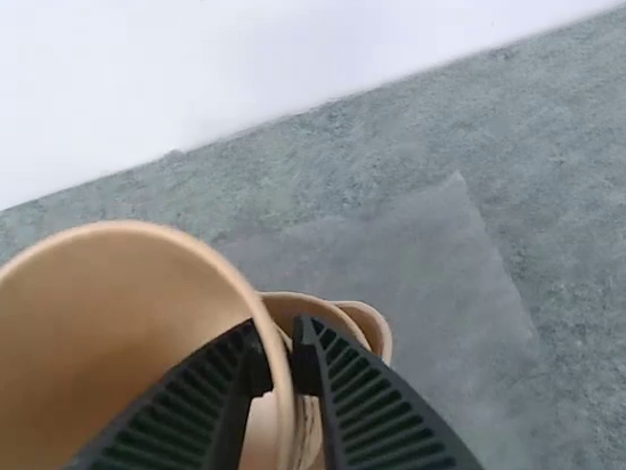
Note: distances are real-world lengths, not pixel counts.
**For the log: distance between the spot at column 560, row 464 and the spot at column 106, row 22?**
39.5 centimeters

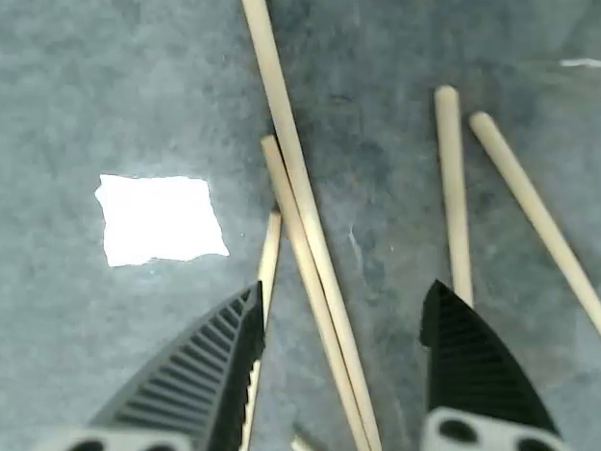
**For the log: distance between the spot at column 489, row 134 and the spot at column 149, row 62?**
10.1 centimeters

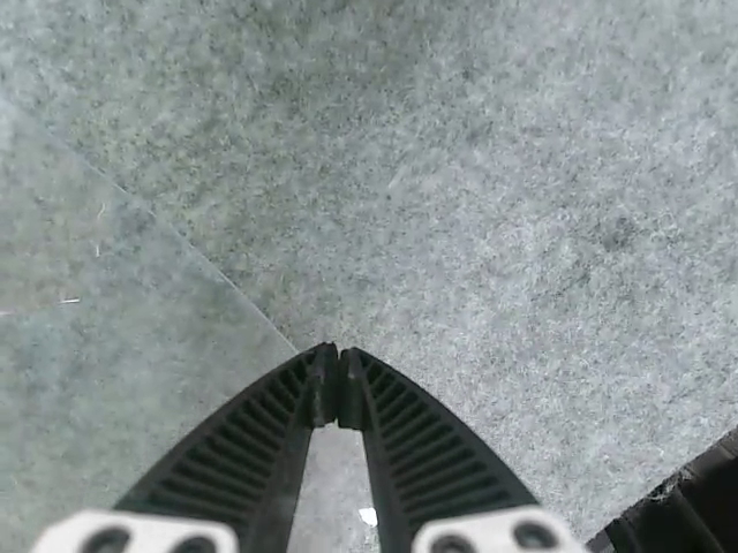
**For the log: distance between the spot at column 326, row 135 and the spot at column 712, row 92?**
13.3 centimeters

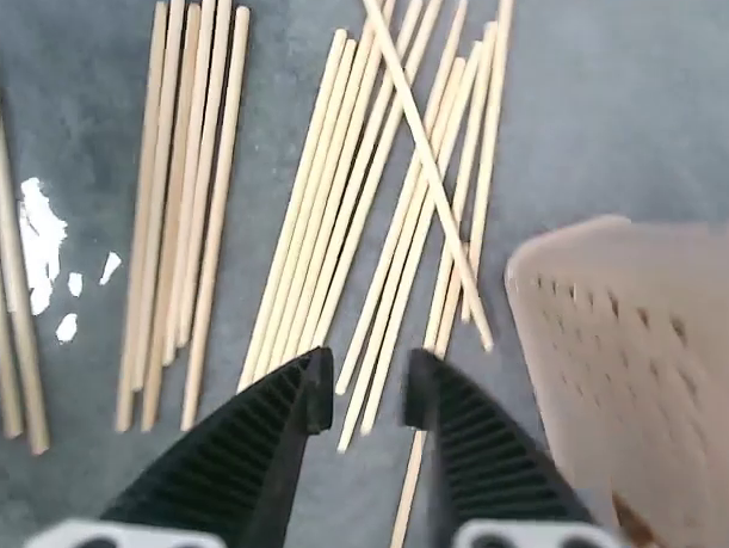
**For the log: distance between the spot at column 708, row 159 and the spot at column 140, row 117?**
28.3 centimeters

